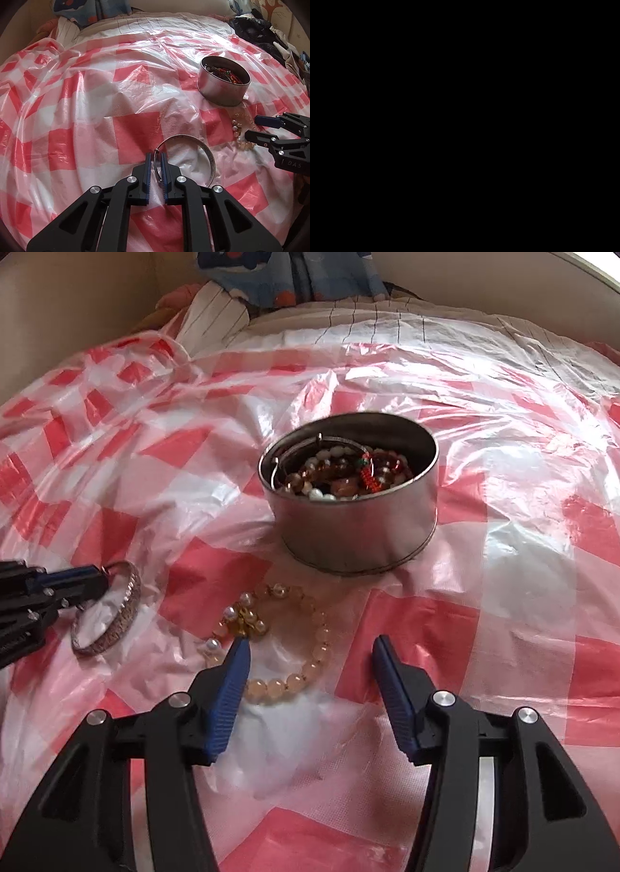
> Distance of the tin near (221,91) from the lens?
It's roughly 15.8 centimetres from the lens.
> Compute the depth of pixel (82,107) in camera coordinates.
The depth is 13.5 centimetres.
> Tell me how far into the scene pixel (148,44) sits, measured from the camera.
27.1 centimetres from the camera.
